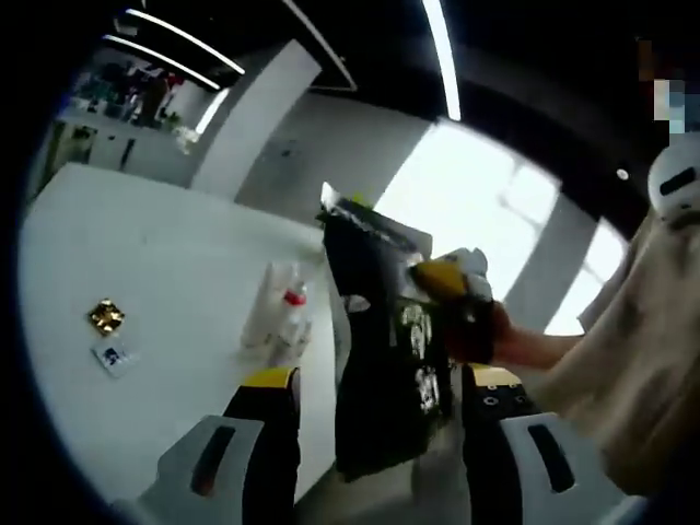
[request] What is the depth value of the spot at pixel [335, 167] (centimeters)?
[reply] 270.6 cm
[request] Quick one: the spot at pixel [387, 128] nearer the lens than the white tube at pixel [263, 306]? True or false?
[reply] False
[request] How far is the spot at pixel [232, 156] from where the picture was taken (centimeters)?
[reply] 216.2 cm
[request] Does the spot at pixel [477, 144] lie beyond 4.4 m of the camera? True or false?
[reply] False
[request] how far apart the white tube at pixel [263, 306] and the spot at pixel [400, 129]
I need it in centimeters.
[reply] 285.3 cm
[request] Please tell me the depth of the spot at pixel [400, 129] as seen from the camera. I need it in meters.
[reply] 2.476 m
